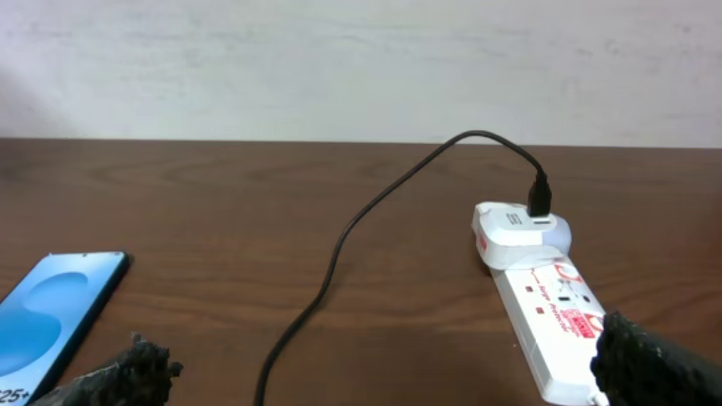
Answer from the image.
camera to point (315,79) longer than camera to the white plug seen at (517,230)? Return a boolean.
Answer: True
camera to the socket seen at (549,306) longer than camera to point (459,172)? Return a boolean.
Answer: False
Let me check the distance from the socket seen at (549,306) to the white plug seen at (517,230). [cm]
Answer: ~6.1 cm
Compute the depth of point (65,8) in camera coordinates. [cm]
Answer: ~52.9 cm
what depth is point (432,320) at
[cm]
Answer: ~32.5 cm
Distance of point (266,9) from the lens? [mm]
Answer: ~529 mm
